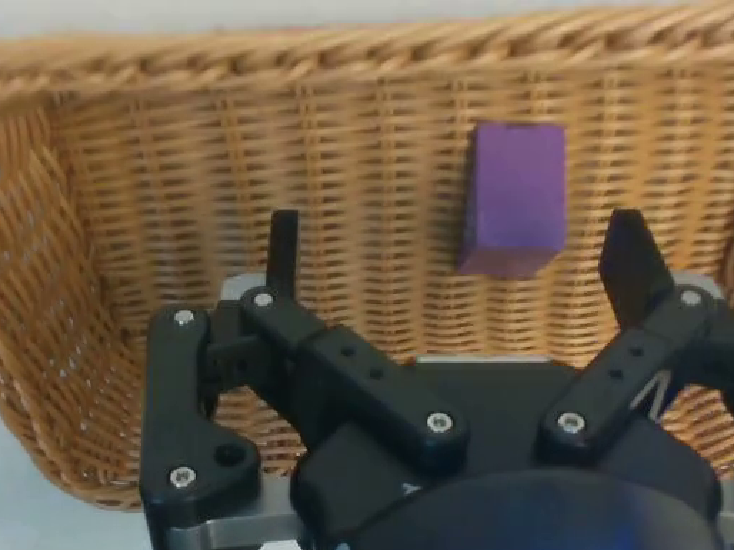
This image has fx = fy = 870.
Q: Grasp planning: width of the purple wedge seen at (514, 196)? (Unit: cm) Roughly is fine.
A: 3 cm
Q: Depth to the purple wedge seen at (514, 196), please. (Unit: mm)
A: 287 mm
